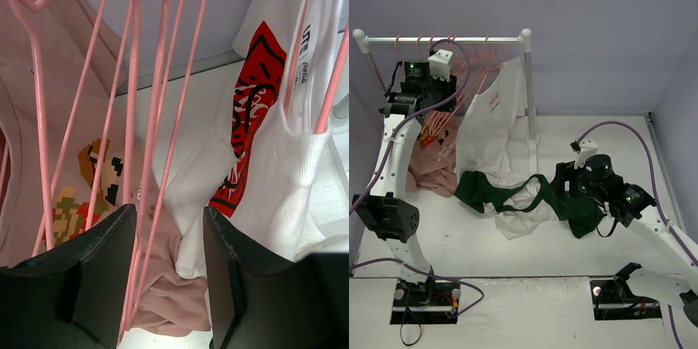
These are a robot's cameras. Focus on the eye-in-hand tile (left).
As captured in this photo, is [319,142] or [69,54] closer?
[319,142]

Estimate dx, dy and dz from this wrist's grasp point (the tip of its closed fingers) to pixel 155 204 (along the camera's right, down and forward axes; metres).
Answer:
(-0.026, 0.029, 0.306)

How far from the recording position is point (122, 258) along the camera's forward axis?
11.9cm

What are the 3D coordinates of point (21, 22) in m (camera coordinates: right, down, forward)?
(-0.126, -0.125, 0.234)

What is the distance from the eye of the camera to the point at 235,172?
0.407 m

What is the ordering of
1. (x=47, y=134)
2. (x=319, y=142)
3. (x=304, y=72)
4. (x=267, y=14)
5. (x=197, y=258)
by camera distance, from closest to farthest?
(x=319, y=142)
(x=304, y=72)
(x=47, y=134)
(x=267, y=14)
(x=197, y=258)

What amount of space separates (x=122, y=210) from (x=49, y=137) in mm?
193

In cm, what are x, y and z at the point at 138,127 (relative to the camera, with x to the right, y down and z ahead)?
(-6.2, -8.3, 49.8)

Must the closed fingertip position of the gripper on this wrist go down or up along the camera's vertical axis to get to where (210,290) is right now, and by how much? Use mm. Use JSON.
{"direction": "down", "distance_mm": 27}

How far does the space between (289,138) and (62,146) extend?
0.751 ft

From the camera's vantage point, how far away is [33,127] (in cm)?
26.2

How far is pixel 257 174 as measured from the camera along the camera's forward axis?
24.8 centimetres

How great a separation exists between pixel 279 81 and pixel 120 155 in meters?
0.253

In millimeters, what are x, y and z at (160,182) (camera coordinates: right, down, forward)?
(-23, 13, 475)

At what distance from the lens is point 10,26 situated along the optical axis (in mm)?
228

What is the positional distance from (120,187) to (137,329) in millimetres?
225

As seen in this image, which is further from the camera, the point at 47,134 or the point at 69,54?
the point at 69,54

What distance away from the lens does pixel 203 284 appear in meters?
0.407

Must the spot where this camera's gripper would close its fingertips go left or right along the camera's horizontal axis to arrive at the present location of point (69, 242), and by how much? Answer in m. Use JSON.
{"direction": "left", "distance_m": 0.031}

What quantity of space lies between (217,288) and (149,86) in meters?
0.467

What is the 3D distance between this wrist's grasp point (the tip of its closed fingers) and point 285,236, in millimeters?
67

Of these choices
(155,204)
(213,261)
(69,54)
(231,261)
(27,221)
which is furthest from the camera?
(155,204)

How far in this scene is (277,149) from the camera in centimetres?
19.5

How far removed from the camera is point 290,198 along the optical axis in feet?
0.498

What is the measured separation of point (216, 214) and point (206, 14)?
38.8 cm

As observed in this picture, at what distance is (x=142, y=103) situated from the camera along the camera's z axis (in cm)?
50.7

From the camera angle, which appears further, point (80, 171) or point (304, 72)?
point (80, 171)
